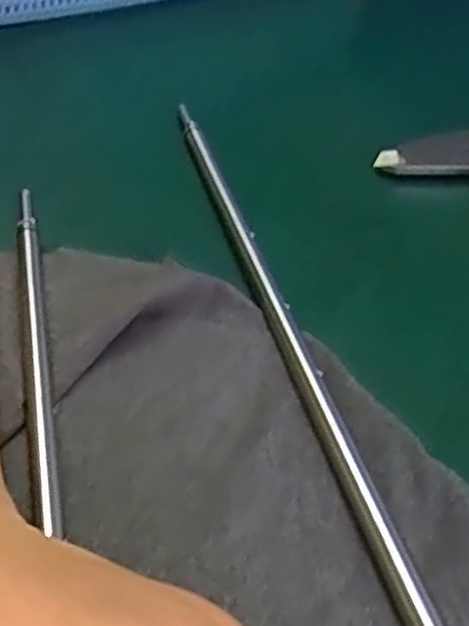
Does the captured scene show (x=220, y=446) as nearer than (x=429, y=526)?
No

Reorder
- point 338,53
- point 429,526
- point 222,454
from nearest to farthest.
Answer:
point 429,526
point 222,454
point 338,53

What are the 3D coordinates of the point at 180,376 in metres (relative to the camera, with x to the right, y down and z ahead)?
(-0.016, 0.019, 0.228)

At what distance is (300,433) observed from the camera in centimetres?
21.5

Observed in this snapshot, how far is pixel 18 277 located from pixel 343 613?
0.144 metres

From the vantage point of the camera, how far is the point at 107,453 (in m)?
0.209

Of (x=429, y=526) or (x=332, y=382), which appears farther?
(x=332, y=382)

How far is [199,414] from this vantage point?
219 mm

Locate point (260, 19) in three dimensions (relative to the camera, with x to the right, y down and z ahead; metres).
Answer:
(0.017, -0.187, 0.482)

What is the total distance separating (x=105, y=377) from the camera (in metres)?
0.225

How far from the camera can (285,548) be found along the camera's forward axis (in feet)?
0.625

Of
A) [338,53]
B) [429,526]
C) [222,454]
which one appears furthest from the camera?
[338,53]

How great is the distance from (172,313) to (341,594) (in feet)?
0.319

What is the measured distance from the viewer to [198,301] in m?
0.242

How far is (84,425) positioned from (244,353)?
54mm

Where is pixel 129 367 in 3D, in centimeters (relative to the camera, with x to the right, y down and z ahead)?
(-3.1, 1.6, 22.7)

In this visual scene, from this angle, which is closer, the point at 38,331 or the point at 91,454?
the point at 91,454

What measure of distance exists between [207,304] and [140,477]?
0.062m

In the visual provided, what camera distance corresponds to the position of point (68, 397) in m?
0.221

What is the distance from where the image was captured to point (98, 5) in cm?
42.3

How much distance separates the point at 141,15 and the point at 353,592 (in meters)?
0.363

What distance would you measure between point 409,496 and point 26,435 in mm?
100

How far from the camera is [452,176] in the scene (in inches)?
12.63
